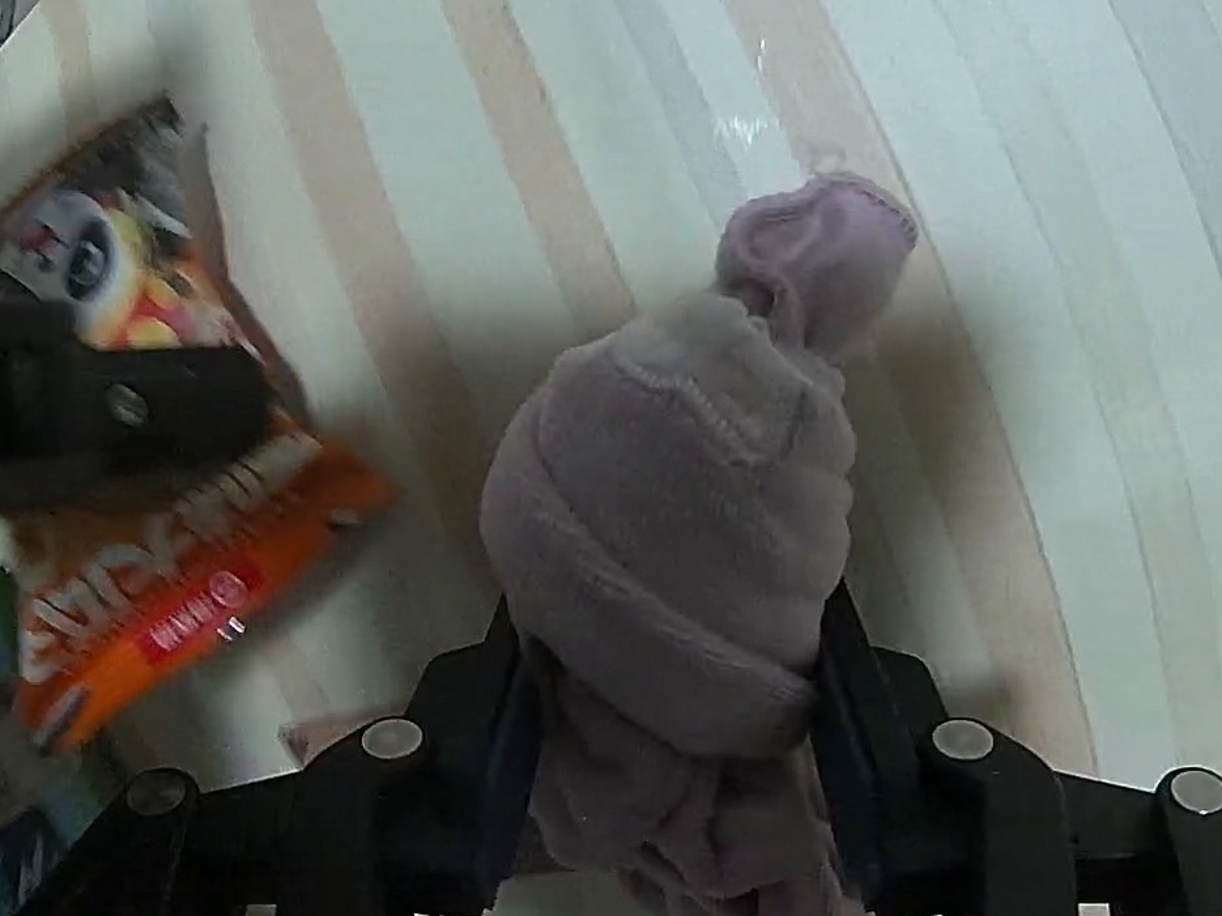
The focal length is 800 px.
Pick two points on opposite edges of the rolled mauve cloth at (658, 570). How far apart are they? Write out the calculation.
Physical size ~ 4.3 cm
Endpoints: (489, 560), (842, 582)
Size in pixels = sqrt((842 - 489)**2 + (582 - 560)**2) = 354 px
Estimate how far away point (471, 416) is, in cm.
12.7
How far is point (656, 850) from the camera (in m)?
0.094
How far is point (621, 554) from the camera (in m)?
0.089
